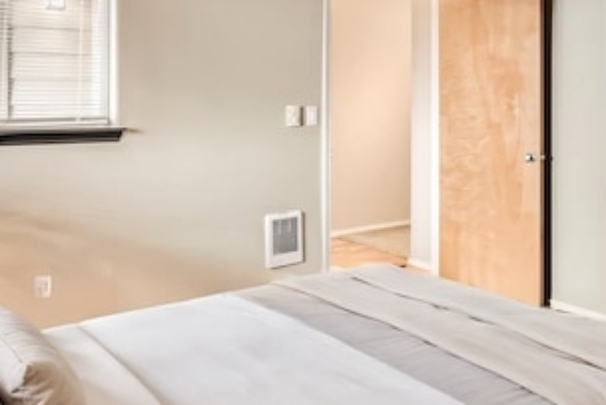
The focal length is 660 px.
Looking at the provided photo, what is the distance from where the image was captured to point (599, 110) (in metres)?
3.79

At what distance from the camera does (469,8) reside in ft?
14.6

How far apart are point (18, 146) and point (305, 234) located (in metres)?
1.70

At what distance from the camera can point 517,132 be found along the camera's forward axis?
4.21m

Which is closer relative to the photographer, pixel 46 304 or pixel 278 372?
pixel 278 372

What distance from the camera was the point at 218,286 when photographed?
4140 millimetres

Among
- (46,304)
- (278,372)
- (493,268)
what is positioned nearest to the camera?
(278,372)

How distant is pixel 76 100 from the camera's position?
12.2ft

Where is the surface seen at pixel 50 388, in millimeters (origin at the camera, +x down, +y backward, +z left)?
(352, -1475, 475)

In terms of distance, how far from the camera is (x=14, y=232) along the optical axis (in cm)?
358

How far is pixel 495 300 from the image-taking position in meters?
2.42

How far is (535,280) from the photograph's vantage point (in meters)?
4.22

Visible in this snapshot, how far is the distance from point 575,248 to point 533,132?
80 centimetres

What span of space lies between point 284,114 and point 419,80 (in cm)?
160

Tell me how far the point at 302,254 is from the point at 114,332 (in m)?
2.10

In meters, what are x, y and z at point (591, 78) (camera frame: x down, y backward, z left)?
(-0.76, -3.82, -1.79)

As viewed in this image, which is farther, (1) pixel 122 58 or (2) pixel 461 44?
(2) pixel 461 44

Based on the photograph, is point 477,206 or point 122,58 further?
point 477,206

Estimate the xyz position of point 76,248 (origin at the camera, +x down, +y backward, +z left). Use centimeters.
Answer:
(21, -372, 111)

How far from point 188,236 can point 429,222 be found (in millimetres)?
2155

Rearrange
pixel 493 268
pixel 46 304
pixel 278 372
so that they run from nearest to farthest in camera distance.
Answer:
pixel 278 372 < pixel 46 304 < pixel 493 268

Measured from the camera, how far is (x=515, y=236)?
432cm

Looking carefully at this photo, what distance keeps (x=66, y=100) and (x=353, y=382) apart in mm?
2537
